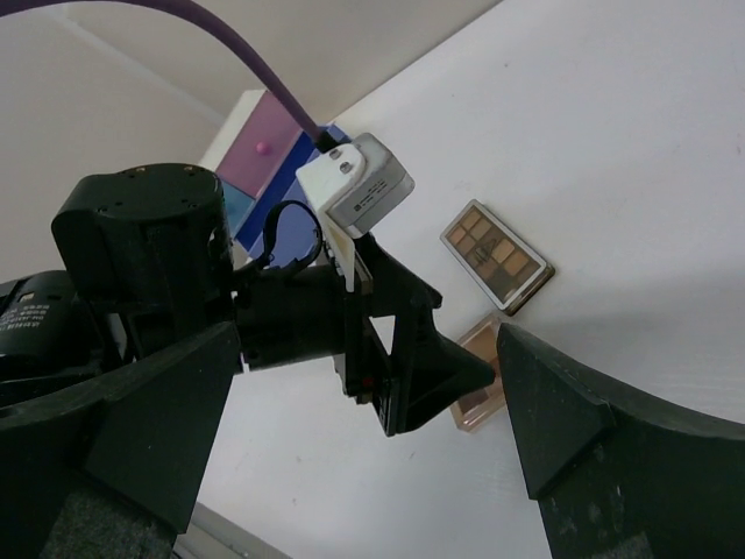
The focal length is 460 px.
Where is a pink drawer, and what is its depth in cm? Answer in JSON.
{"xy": [270, 133], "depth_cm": 71.3}
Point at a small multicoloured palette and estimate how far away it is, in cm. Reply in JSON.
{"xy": [497, 259], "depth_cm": 39.0}
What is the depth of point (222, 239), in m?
0.22
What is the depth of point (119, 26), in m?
0.81
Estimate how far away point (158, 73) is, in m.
0.90
